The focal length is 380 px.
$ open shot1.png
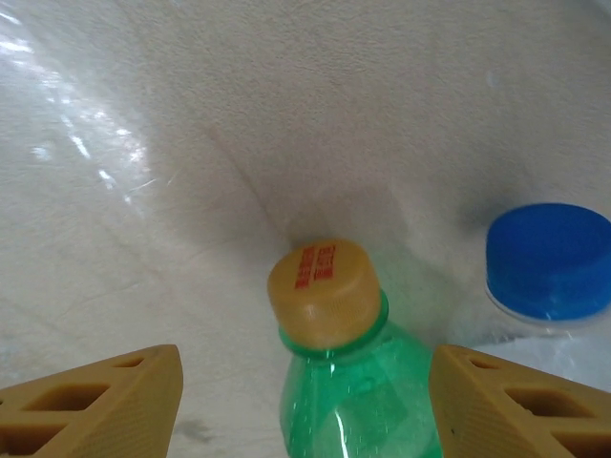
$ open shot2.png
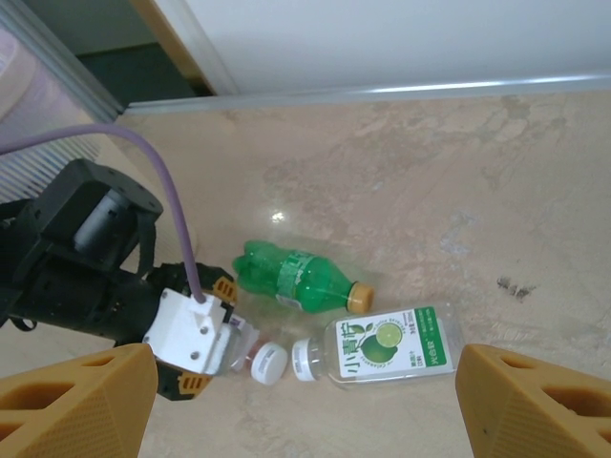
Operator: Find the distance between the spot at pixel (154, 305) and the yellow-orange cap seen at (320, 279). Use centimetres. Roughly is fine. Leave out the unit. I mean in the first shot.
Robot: 7
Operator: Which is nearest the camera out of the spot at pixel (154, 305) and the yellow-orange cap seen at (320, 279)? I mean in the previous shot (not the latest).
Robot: yellow-orange cap seen at (320, 279)
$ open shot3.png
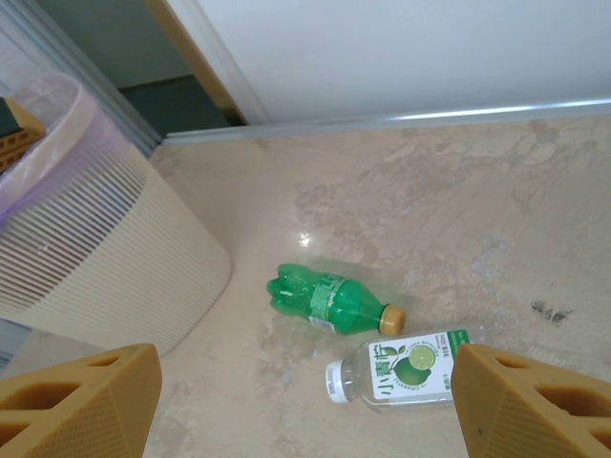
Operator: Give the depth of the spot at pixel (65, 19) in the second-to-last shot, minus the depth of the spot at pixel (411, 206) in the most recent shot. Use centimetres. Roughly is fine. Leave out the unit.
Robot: 221
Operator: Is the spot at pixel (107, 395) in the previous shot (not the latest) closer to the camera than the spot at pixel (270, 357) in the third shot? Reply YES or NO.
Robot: YES
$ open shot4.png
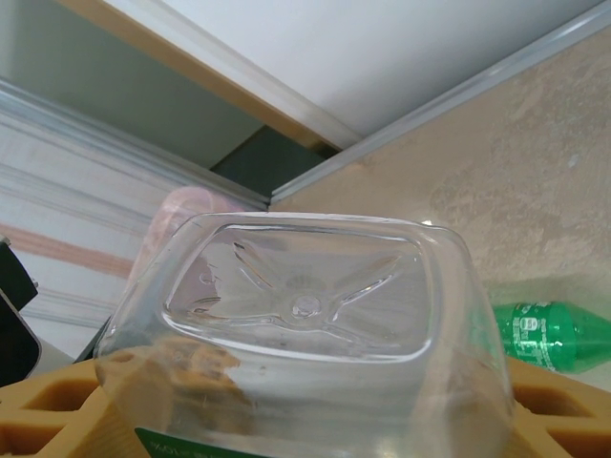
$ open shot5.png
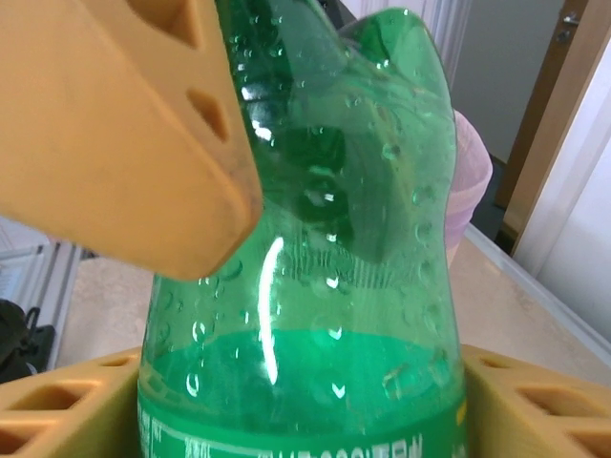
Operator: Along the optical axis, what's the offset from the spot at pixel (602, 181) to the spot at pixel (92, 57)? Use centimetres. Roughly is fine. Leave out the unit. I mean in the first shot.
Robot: -3
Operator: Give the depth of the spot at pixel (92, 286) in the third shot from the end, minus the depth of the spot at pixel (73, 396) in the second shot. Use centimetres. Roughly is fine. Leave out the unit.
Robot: 33
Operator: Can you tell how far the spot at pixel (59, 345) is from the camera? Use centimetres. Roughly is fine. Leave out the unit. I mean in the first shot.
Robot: 14
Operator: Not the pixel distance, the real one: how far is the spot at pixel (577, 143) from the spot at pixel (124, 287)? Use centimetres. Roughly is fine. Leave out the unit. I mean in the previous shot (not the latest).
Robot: 75
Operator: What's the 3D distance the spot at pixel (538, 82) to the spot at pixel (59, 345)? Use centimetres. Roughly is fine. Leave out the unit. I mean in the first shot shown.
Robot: 17
